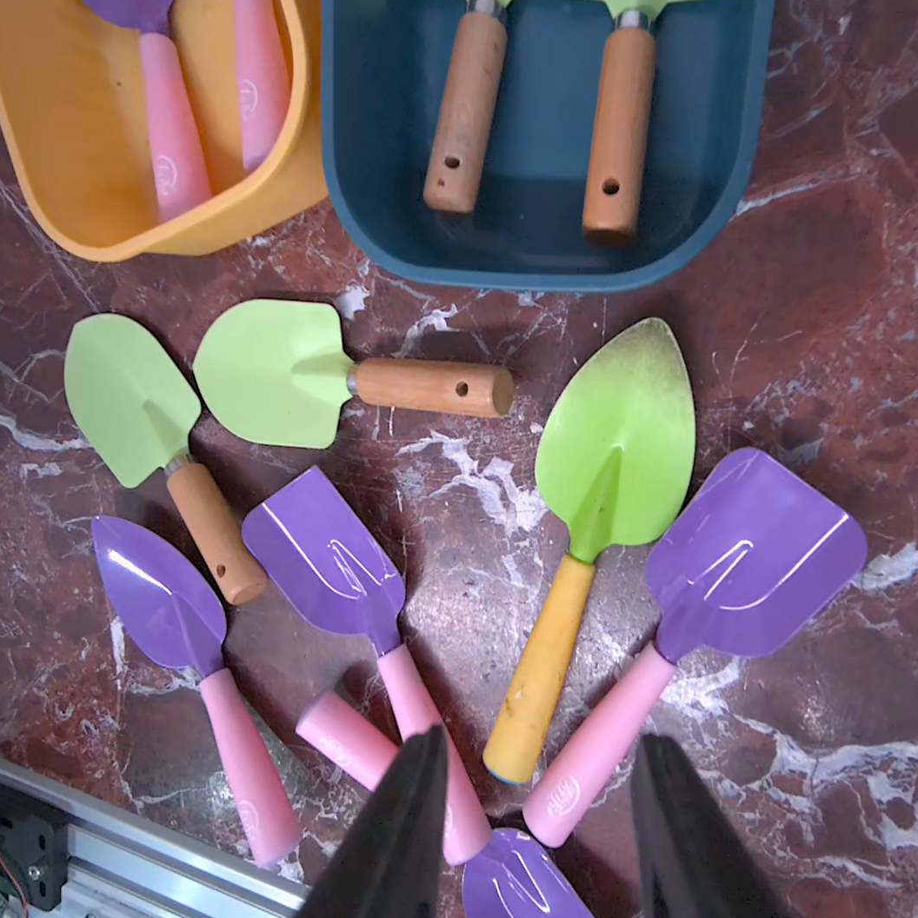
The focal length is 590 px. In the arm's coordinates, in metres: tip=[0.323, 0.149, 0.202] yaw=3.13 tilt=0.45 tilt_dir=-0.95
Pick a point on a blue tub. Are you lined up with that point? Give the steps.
Blue tub: at (517, 244)
Where the gripper would land: (650, 499)
Error right in the picture ≈ -0.066 m
Error up in the picture ≈ 0.111 m
Picture right, in the arm's axes = (cos(yaw), sin(yaw)) = (cos(3.13), sin(3.13)) = (-1.000, 0.012)
Picture up, in the arm's axes = (-sin(yaw), cos(yaw)) = (-0.012, -1.000)
Move = error right × picture right + error up × picture up = -0.066 × (-1.000, 0.012) + 0.111 × (-0.012, -1.000) = (0.065, -0.112) m
New position = tip + move = (0.323, 0.149) + (0.065, -0.112) = (0.388, 0.037) m
Distance to move = √(0.065² + (-0.112)²) = 0.129 m
Lined up (within 0.02 m)? 0.129 ≥ 0.02, so no
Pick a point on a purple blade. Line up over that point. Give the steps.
Purple blade: at (761, 548)
Where the gripper would land: (650, 499)
Error right in the picture ≈ 0.048 m
Error up in the picture ≈ -0.015 m
Picture right, in the arm's axes = (cos(yaw), sin(yaw)) = (cos(3.13), sin(3.13)) = (-1.000, 0.012)
Picture up, in the arm's axes = (-sin(yaw), cos(yaw)) = (-0.012, -1.000)
Move = error right × picture right + error up × picture up = 0.048 × (-1.000, 0.012) + (-0.015) × (-0.012, -1.000) = (-0.048, 0.016) m
New position = tip + move = (0.323, 0.149) + (-0.048, 0.016) = (0.275, 0.165) m
Distance to move = √((-0.048)² + 0.016²) = 0.051 m
Lined up already (within 0.02 m)? 0.051 ≥ 0.02, so no
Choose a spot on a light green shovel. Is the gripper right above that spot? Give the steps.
Light green shovel: at (616, 448)
Where the gripper would land: (650, 499)
Error right in the picture ≈ -0.017 m
Error up in the picture ≈ 0.021 m
Picture right, in the arm's axes = (cos(yaw), sin(yaw)) = (cos(3.13), sin(3.13)) = (-1.000, 0.012)
Picture up, in the arm's axes = (-sin(yaw), cos(yaw)) = (-0.012, -1.000)
Move = error right × picture right + error up × picture up = -0.017 × (-1.000, 0.012) + 0.021 × (-0.012, -1.000) = (0.017, -0.021) m
New position = tip + move = (0.323, 0.149) + (0.017, -0.021) = (0.340, 0.128) m
Distance to move = √(0.017² + (-0.021)²) = 0.027 m
Lined up (within 0.02 m)? 0.027 ≥ 0.02, so no
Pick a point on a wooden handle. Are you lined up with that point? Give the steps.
Wooden handle: at (471, 389)
Where the gripper would land: (650, 499)
Error right in the picture ≈ -0.079 m
Error up in the picture ≈ 0.047 m
Picture right, in the arm's axes = (cos(yaw), sin(yaw)) = (cos(3.13), sin(3.13)) = (-1.000, 0.012)
Picture up, in the arm's axes = (-sin(yaw), cos(yaw)) = (-0.012, -1.000)
Move = error right × picture right + error up × picture up = -0.079 × (-1.000, 0.012) + 0.047 × (-0.012, -1.000) = (0.078, -0.048) m
New position = tip + move = (0.323, 0.149) + (0.078, -0.048) = (0.401, 0.101) m
Distance to move = √(0.078² + (-0.048)²) = 0.092 m
Lined up (within 0.02 m)? 0.092 ≥ 0.02, so no
